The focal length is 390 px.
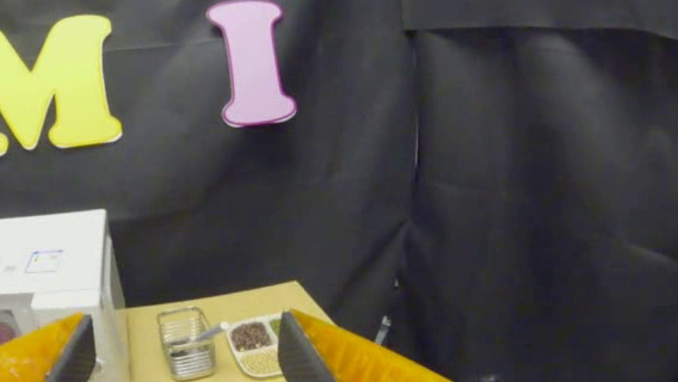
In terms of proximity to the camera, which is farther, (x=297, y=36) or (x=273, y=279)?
(x=273, y=279)

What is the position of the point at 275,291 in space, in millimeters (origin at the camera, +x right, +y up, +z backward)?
(-125, -245, -786)

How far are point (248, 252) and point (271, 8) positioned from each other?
2.140 ft

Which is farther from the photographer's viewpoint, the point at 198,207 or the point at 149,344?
the point at 198,207

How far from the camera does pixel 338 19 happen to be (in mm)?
864

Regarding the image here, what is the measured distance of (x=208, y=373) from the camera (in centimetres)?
50.9

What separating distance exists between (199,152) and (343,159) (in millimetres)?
370

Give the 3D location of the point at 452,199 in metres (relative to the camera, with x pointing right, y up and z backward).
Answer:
(0.310, -0.029, -0.983)

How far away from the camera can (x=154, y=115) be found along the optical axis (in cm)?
69.0

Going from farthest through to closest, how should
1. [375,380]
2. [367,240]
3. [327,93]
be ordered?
1. [367,240]
2. [327,93]
3. [375,380]

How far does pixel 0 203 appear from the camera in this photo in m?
0.543

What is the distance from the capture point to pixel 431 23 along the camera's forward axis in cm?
86.8

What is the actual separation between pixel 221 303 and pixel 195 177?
1.023ft

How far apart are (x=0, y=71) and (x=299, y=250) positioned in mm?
855

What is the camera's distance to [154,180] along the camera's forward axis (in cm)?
72.5

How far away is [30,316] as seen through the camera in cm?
29.7

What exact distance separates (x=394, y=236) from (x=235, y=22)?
0.793 metres

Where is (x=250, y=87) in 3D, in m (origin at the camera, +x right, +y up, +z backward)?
(-0.183, 0.254, -0.781)

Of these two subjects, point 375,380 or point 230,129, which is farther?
point 230,129

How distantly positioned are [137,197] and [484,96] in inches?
32.41

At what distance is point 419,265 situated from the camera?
3.725 ft

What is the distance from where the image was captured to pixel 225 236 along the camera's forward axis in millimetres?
853

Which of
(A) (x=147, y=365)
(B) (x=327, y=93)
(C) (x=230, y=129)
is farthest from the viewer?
(B) (x=327, y=93)
